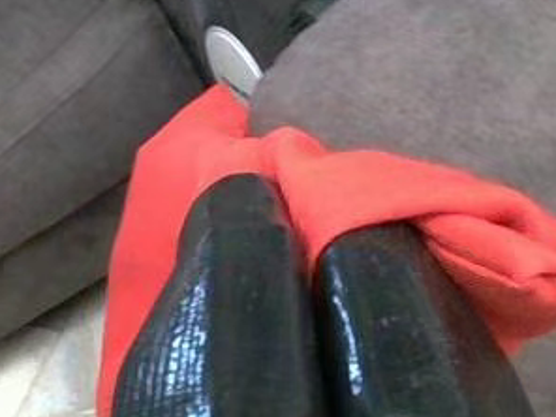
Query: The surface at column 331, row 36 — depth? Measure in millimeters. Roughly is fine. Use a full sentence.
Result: The surface at column 331, row 36 is at a depth of 350 mm.
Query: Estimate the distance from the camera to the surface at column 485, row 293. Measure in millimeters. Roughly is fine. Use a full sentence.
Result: Seen from the camera, the surface at column 485, row 293 lies at a depth of 74 mm.
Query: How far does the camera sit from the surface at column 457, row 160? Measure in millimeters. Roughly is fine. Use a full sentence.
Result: The surface at column 457, row 160 has a depth from the camera of 287 mm.
